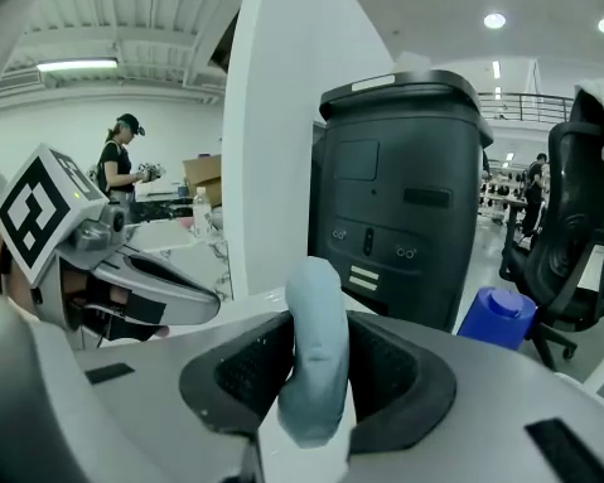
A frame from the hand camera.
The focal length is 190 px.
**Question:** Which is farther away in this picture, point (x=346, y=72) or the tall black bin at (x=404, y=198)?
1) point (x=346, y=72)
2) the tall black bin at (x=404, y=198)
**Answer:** 1

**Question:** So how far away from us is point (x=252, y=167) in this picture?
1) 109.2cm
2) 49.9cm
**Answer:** 2

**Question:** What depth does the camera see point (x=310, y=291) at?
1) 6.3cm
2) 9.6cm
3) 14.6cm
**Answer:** 2

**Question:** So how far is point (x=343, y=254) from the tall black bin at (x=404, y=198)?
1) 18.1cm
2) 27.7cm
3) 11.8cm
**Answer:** 2

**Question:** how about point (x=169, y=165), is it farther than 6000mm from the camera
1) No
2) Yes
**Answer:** 1

